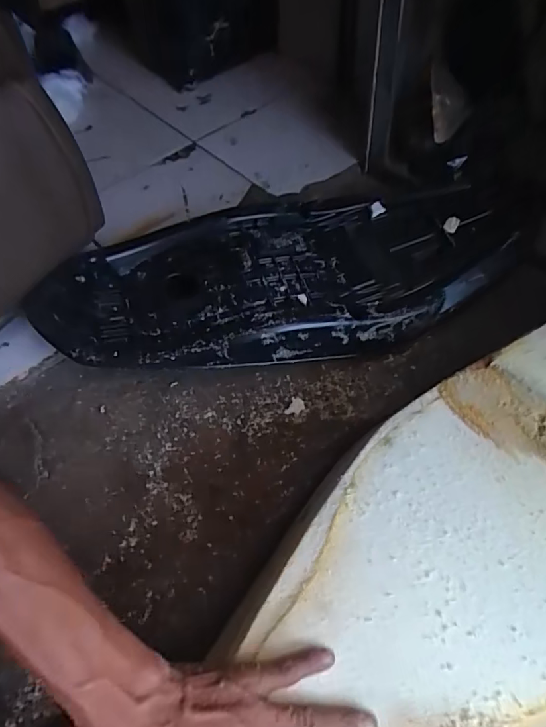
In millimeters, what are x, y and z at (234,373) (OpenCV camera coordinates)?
(-53, 14, 679)

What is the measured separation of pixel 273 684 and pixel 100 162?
933 mm

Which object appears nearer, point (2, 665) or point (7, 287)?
point (2, 665)

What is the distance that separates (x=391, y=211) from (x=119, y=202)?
1.657 feet

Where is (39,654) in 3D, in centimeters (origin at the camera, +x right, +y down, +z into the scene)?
(-13.8, 17.2, 28.7)

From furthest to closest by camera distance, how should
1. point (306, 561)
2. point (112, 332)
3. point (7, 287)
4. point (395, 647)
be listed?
point (112, 332), point (7, 287), point (306, 561), point (395, 647)

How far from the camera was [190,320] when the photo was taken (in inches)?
25.18

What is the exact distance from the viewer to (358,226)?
758 mm

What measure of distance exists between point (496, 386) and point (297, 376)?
0.847ft

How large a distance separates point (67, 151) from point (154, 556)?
0.506 metres

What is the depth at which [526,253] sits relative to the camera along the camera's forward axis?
0.710 metres

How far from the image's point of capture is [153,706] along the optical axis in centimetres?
31.2

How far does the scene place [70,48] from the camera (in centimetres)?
105.5

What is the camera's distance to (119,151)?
0.968 m

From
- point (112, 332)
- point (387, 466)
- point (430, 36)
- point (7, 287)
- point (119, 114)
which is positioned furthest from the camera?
point (119, 114)

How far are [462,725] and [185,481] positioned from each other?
36.6 centimetres

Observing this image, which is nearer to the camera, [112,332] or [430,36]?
[112,332]

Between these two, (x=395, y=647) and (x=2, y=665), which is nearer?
(x=395, y=647)

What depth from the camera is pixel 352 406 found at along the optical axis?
0.638 m

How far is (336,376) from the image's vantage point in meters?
0.667

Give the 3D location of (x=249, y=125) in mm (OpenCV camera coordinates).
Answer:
(-50, -506, 1032)

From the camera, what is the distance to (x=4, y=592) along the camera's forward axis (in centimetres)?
28.4

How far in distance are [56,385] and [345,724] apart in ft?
1.824
